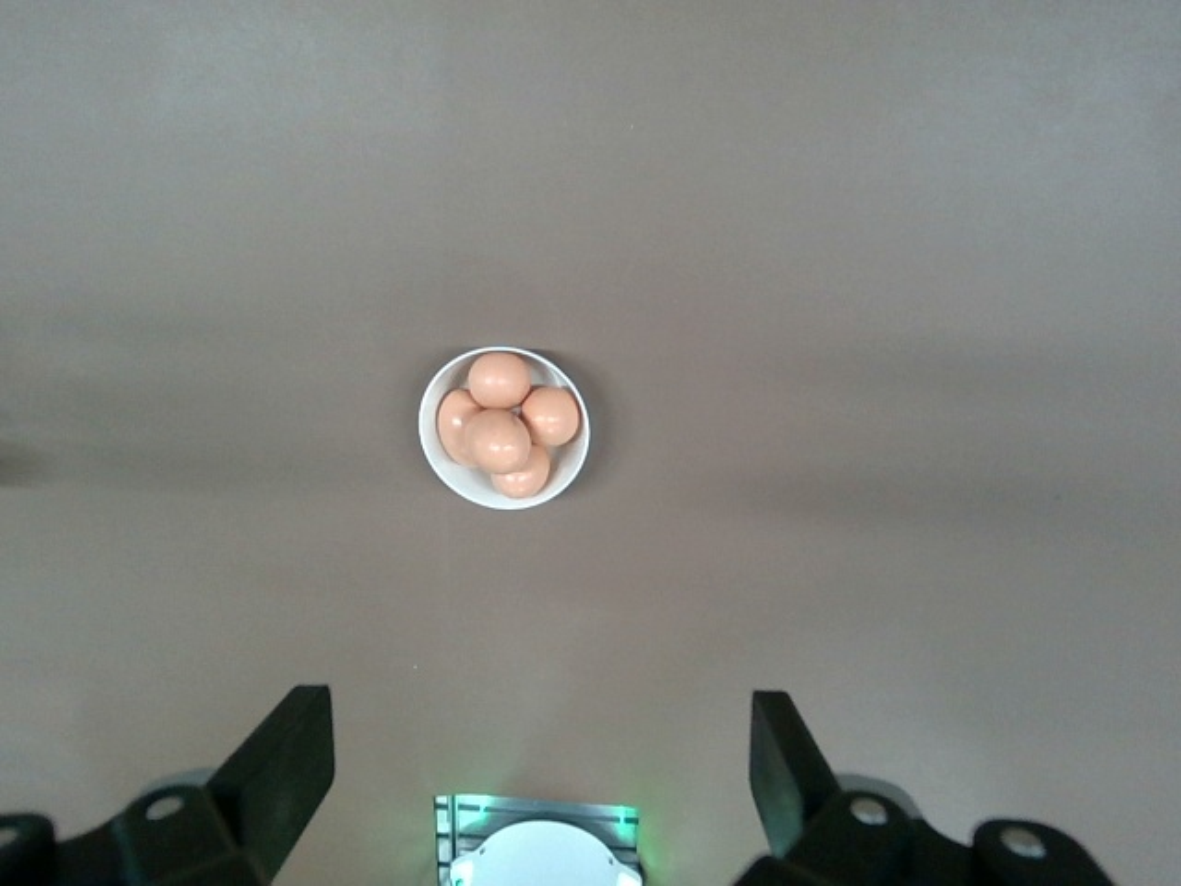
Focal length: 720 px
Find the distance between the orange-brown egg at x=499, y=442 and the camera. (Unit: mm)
476 millimeters
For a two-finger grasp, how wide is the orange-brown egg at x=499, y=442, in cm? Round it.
4 centimeters
